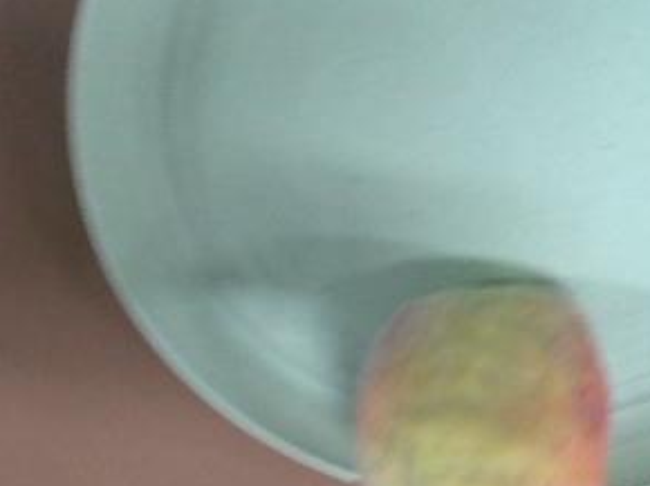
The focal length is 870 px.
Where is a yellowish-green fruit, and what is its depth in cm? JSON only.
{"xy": [485, 424], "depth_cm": 21.9}
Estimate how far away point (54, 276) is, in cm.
29.7
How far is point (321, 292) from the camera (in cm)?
26.7
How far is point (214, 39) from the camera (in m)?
0.230
